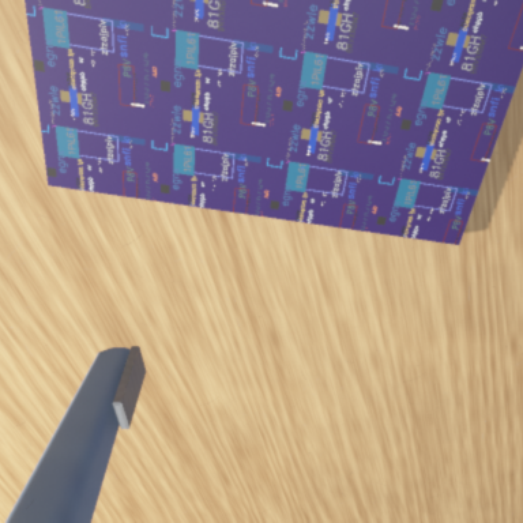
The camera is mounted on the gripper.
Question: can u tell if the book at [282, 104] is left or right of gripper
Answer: Looks like left.

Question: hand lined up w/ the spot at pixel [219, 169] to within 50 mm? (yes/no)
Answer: no

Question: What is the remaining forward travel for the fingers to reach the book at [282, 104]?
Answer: It's 222 mm.

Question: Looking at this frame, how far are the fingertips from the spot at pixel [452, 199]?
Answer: About 255 mm.

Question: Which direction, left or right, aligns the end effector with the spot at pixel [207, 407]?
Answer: It's left for the spot at pixel [207, 407].

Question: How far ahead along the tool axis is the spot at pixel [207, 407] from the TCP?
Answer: Estimated 236 mm.

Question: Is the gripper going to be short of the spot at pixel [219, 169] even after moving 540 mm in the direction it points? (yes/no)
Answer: no

